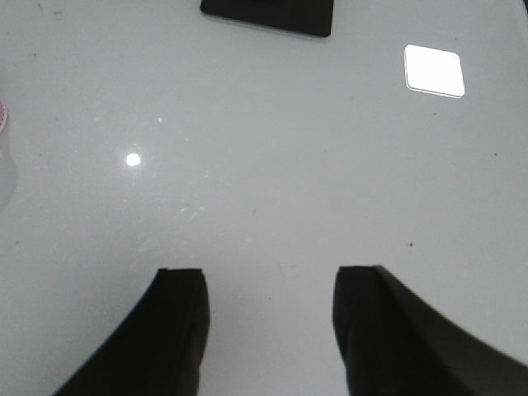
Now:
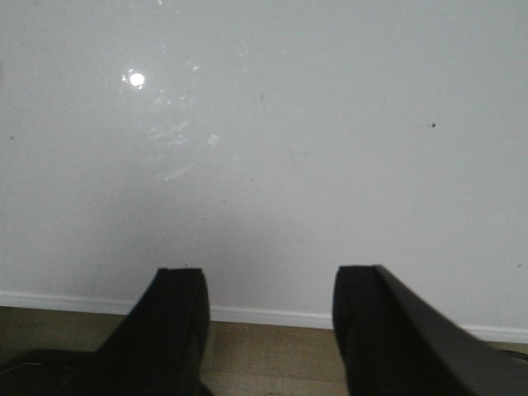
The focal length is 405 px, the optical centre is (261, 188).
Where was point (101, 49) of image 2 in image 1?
[110, 162]
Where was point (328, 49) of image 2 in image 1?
[315, 171]
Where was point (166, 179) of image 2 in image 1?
hidden
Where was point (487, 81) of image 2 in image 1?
[458, 206]
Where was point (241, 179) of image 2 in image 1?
[231, 291]
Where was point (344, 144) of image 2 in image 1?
[329, 260]
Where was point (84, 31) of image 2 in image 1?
[97, 146]
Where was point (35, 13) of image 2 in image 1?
[54, 128]
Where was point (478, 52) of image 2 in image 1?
[449, 180]
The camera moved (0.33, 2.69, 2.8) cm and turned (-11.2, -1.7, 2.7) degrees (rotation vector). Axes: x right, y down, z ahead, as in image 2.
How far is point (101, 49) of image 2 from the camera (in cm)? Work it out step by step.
In image 1: (110, 162)
Lens distortion: small
With the camera's turn undone = (110, 162) rotated by (11.2, 1.7, -2.7) degrees = (116, 88)
Disparity in y = 88 - 49 = 39 px
Pixels from centre = 88 - 188 = -100 px
Depth = (focal length * move down - pixels from centre * move ahead) / disparity = (405 * 2.69 - (-100) * 2.8) / 39 = (1089.45 - (-280)) / 39 = 1369.45 / 39 = 35.1 cm
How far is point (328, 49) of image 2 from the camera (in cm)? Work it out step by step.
In image 1: (315, 171)
Lens distortion: small
With the camera's turn undone = (315, 171) rotated by (11.2, 1.7, -2.7) degrees = (326, 87)
Disparity in y = 87 - 49 = 38 px
Pixels from centre = 87 - 188 = -101 px
Depth = (focal length * move down - pixels from centre * move ahead) / disparity = (405 * 2.69 - (-101) * 2.8) / 38 = (1089.45 - (-282.8)) / 38 = 1372.25 / 38 = 36.1 cm
